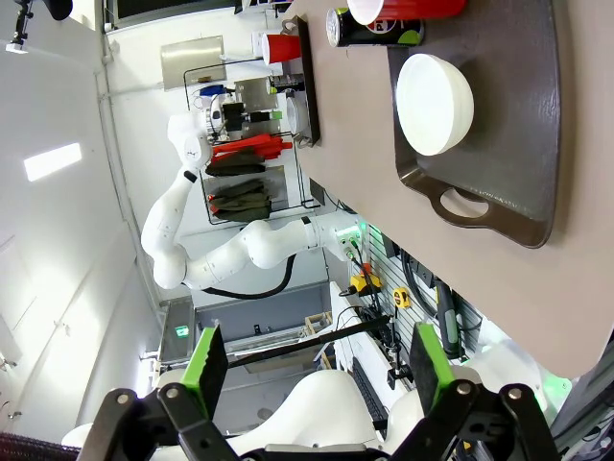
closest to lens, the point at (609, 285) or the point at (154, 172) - the point at (609, 285)
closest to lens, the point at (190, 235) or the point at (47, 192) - the point at (47, 192)
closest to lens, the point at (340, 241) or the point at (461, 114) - the point at (461, 114)
